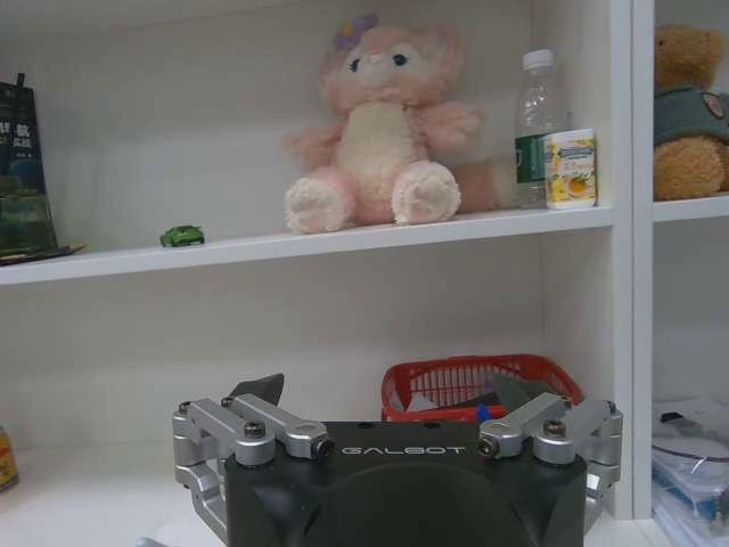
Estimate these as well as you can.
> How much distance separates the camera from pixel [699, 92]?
521 mm
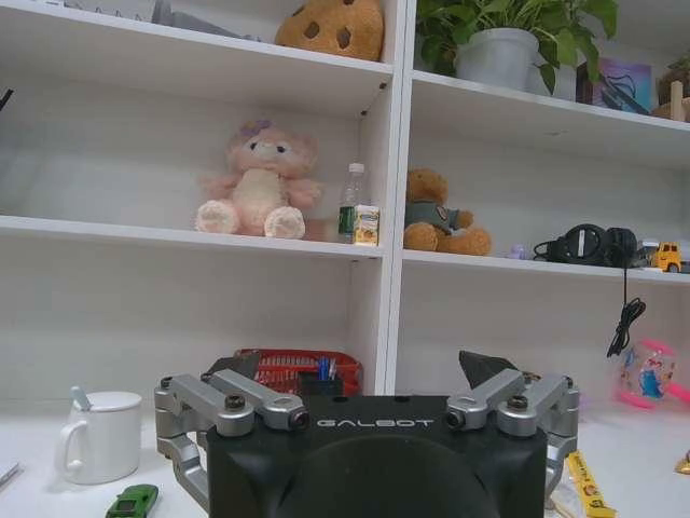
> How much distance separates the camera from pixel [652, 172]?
1202 mm
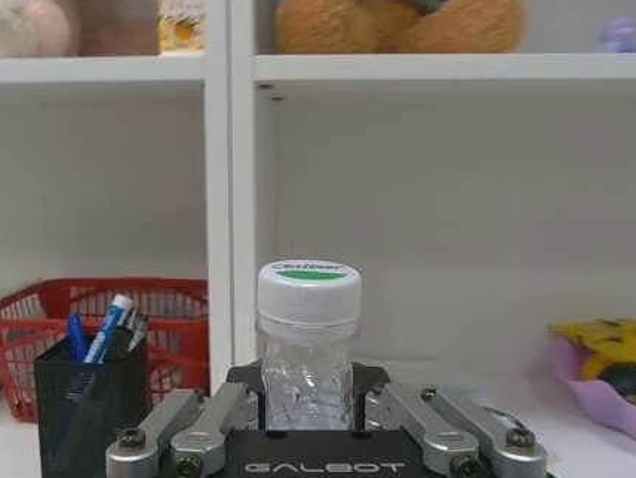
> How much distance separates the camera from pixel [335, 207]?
693 mm
